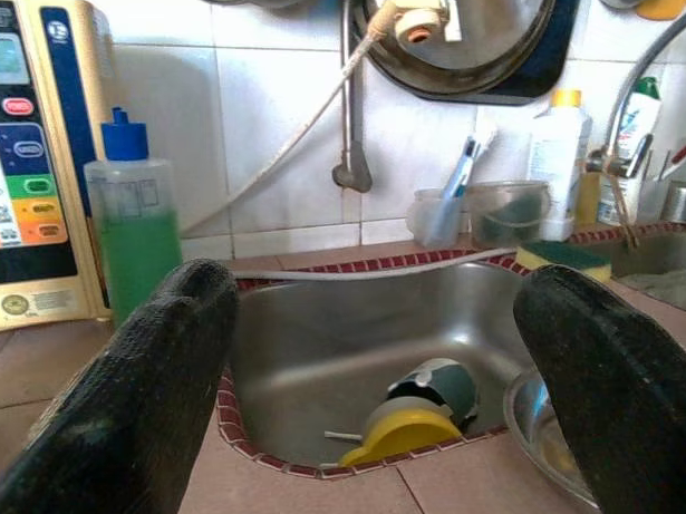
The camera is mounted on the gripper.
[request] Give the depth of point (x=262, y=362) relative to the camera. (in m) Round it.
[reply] That's 0.56 m.
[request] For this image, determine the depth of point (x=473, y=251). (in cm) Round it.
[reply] 65 cm or so.
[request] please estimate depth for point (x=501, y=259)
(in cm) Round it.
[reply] Point (x=501, y=259) sits about 62 cm away.
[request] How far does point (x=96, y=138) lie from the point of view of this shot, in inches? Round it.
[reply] About 14 in.
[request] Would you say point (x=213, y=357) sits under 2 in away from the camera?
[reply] Nope.
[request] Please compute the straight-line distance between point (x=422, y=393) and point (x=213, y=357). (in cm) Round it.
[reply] Roughly 42 cm.
